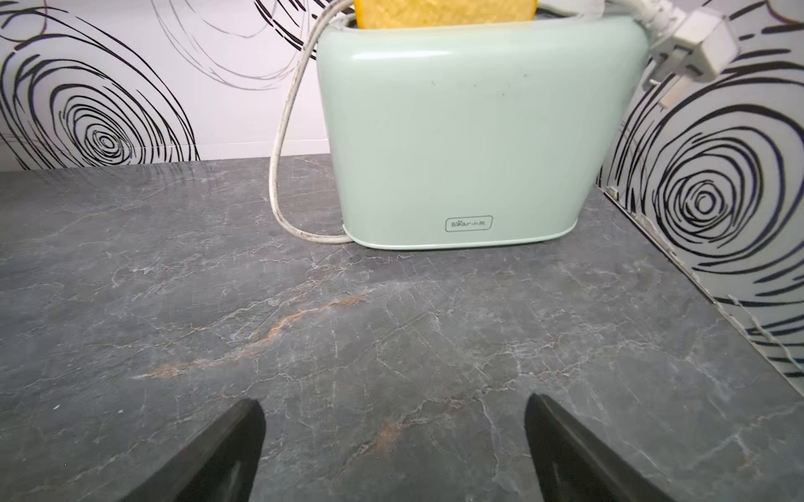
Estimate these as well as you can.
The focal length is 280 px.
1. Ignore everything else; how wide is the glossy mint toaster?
Around 20.6 cm
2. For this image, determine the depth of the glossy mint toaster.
Around 18.2 cm
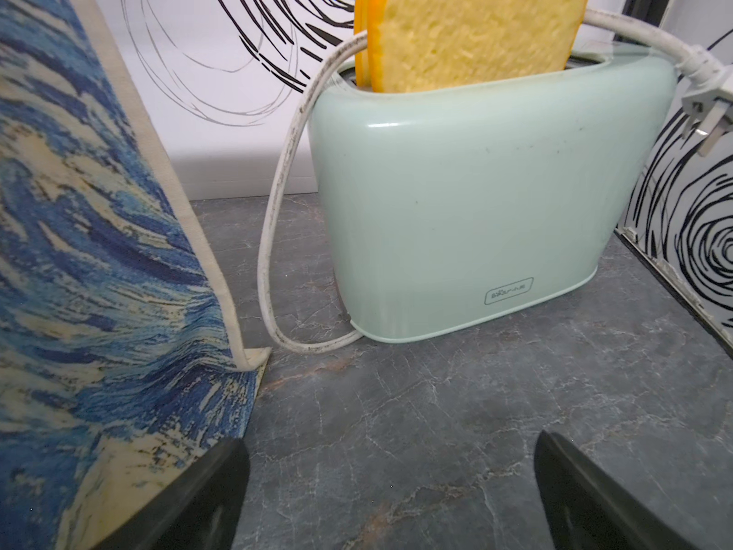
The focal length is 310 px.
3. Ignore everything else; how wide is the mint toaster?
Around 20.4 cm
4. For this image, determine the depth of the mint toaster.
Around 17.1 cm
